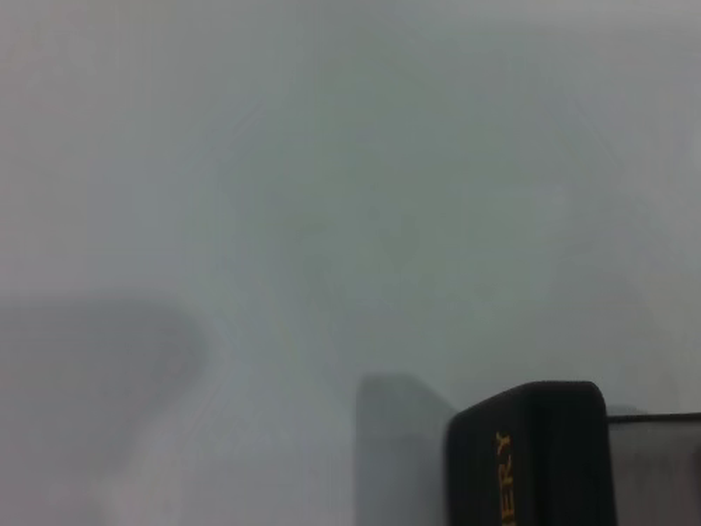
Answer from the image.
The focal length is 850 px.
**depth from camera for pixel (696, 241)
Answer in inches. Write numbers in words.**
Eleven inches

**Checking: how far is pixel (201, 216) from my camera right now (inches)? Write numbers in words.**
Eleven inches

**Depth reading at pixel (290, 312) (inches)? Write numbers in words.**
Ten inches

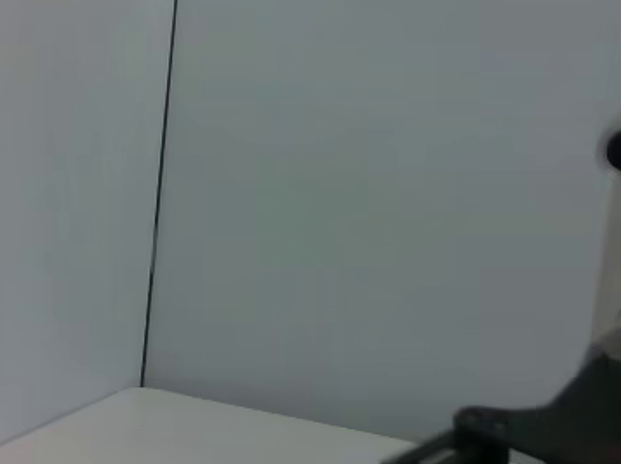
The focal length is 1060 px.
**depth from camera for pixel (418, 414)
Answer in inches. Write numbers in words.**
Thirty-six inches

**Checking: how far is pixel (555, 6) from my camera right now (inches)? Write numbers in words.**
Thirty-five inches

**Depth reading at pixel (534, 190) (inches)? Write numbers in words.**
Thirty-five inches

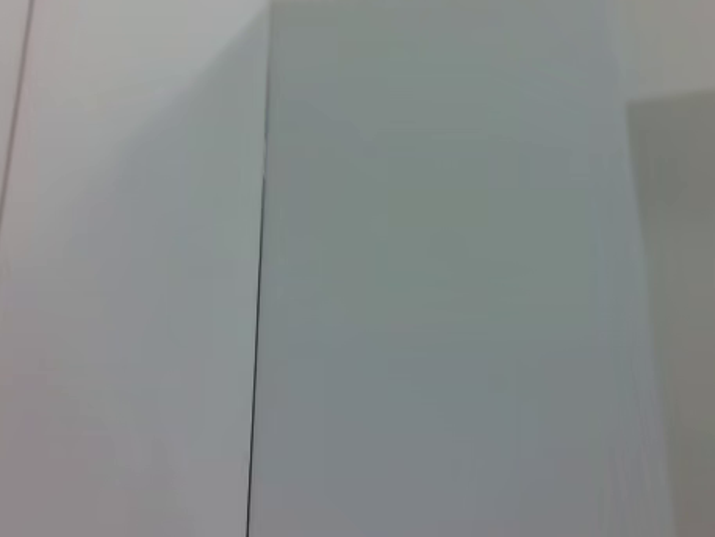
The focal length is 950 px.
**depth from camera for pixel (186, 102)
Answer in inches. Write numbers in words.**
Thirty-four inches

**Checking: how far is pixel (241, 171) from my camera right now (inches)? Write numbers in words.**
Thirty-eight inches

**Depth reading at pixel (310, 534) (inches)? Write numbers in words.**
Thirty-five inches

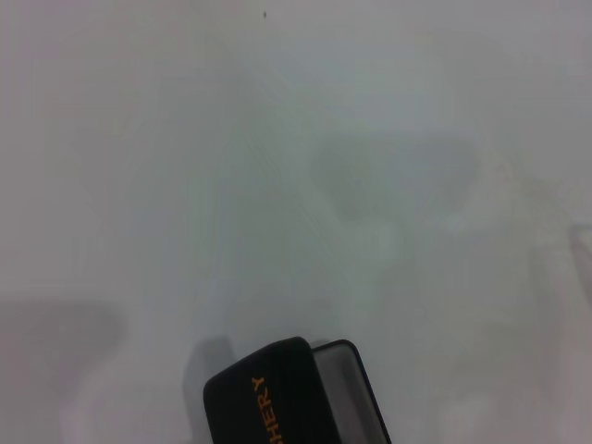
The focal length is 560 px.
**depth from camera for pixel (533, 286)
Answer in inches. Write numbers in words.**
Thirteen inches

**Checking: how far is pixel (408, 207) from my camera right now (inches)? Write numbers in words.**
Thirteen inches

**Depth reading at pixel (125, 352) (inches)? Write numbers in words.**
Eleven inches

